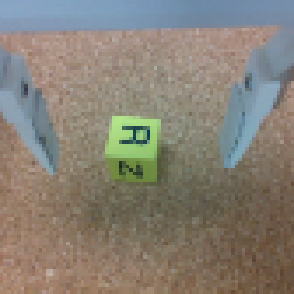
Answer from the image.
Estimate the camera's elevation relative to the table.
24.3 centimeters

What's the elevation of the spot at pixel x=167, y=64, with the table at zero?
0.0 centimeters

